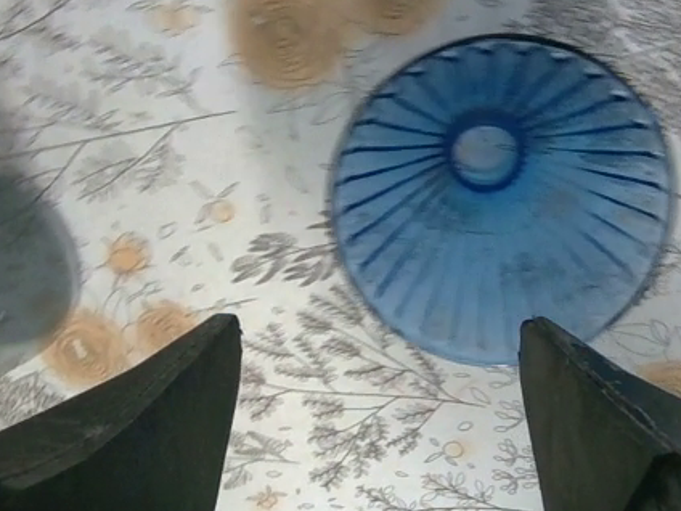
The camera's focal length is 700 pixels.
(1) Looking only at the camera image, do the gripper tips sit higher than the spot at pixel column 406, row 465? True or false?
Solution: True.
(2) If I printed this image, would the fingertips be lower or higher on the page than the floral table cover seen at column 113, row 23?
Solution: The fingertips are lower in the image.
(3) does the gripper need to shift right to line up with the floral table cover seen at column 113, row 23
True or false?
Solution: false
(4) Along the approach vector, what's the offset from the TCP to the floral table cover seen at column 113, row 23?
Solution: 5.9in more.
